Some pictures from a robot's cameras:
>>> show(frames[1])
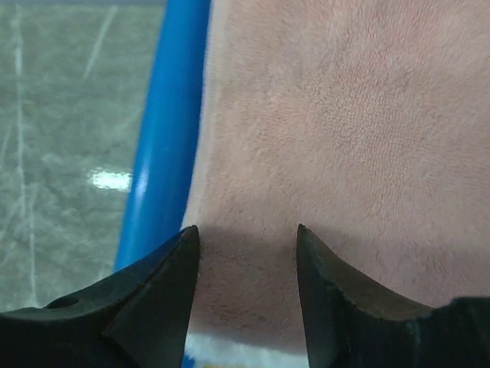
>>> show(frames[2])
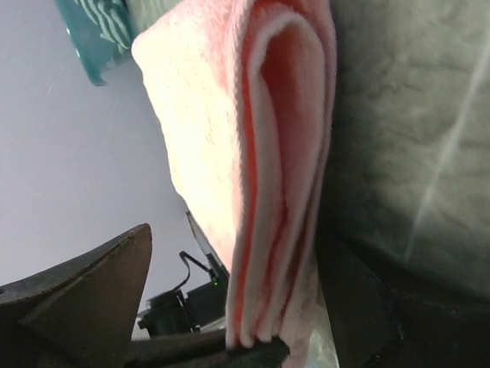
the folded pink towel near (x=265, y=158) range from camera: 0.102 meters
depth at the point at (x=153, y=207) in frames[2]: 0.783 meters
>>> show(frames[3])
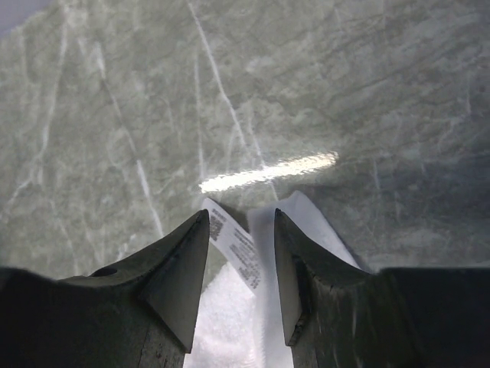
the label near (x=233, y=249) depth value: 0.218 meters
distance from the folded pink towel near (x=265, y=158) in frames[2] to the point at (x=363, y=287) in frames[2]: 0.046 meters
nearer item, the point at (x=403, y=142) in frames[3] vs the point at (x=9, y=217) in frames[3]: The point at (x=403, y=142) in frames[3]
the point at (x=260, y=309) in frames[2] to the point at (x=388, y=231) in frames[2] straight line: 0.061 meters
